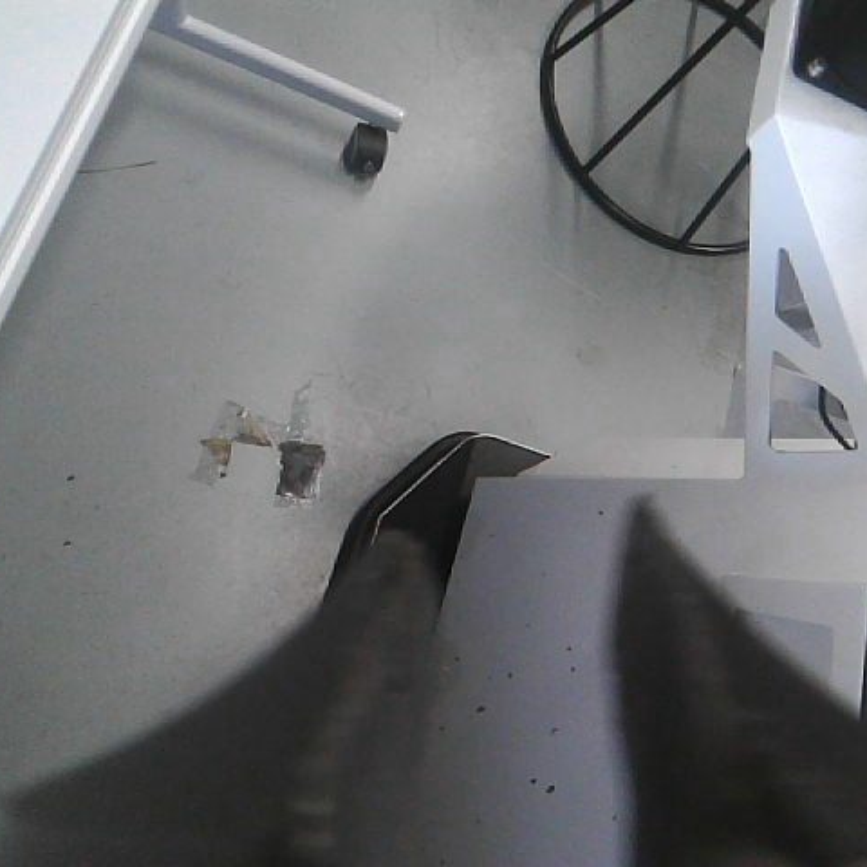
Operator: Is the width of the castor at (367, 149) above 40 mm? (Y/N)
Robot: Y
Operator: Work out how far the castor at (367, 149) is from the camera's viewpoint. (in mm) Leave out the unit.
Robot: 1119
